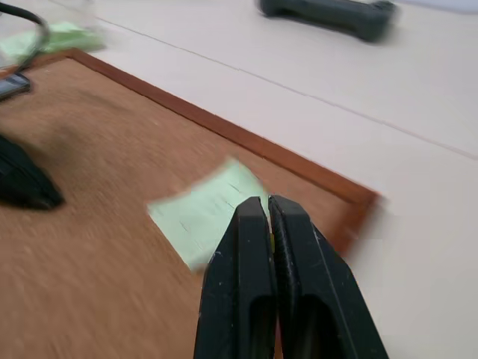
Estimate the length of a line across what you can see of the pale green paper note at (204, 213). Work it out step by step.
Physical size ~ 7.2 cm
Edges: (168, 240), (254, 176)
Size in the image = sqrt((254 - 168)**2 + (240 - 176)**2) = 107 px
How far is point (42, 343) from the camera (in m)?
0.134
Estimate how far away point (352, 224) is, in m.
0.175
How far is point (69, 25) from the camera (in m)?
0.373
